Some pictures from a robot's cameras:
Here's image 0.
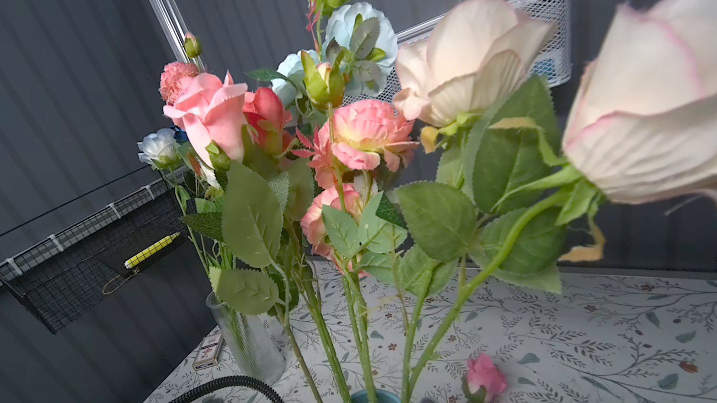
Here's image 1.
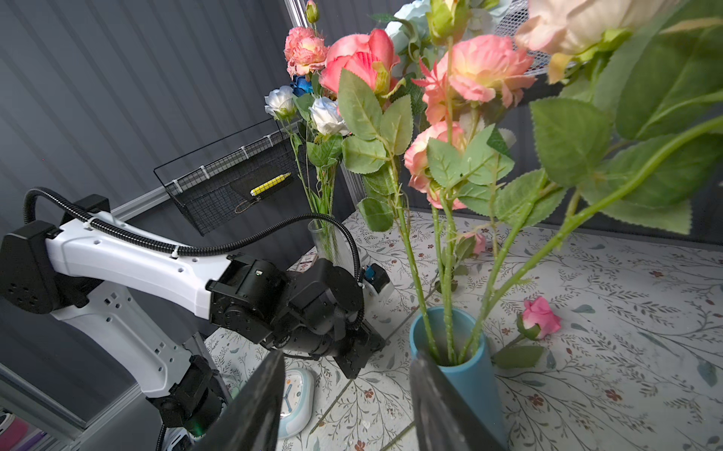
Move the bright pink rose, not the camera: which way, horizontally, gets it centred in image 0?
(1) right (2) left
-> (1) right
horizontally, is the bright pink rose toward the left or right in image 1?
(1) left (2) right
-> (2) right
